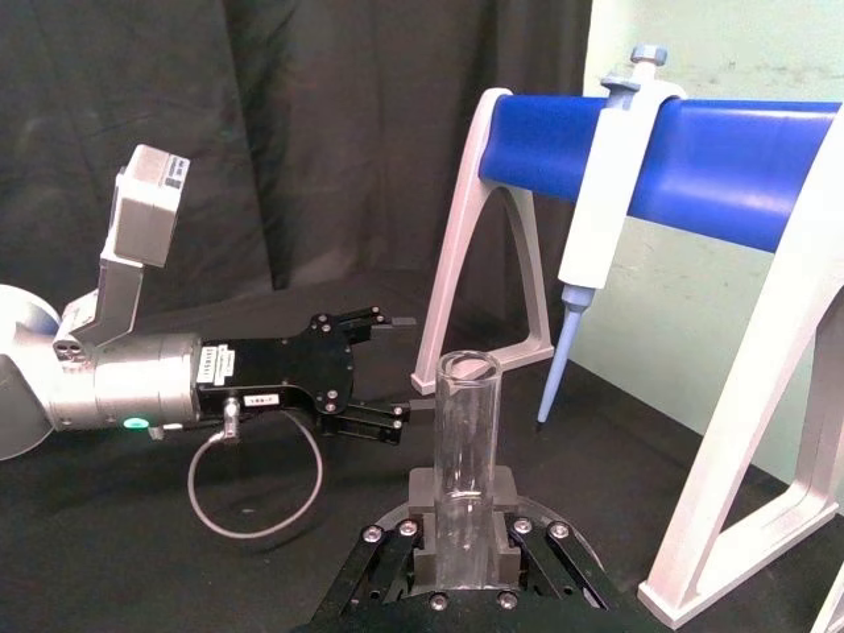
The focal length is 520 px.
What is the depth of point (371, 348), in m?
0.60
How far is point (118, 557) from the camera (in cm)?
34.2
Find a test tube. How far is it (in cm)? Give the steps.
Location: (464, 365)
Edge pixels: (434, 469), (493, 470)
Size in pixels = sqrt((493 - 434)^2 + (470 - 469)^2) = 59 px
Physical size ≈ 1.6 cm
Depth = focal length * physical size / size in pixels = 520 * 1.6 / 59 = 14.1 cm
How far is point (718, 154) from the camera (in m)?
0.27
